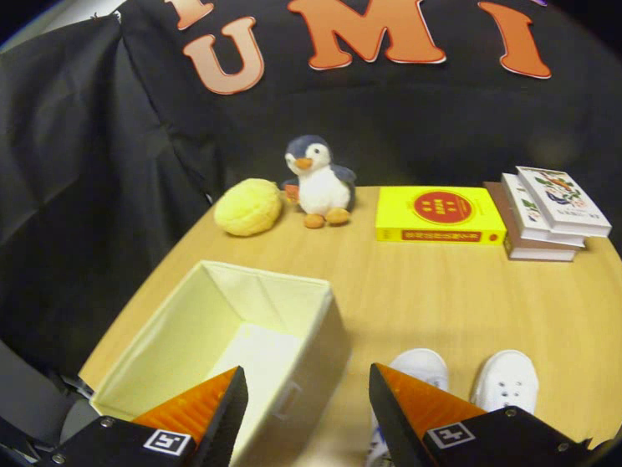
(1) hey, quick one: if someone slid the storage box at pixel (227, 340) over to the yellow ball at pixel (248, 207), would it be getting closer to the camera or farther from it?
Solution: farther
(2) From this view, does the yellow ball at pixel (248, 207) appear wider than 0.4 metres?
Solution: no
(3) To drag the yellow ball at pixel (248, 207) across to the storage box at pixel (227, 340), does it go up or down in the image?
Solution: down
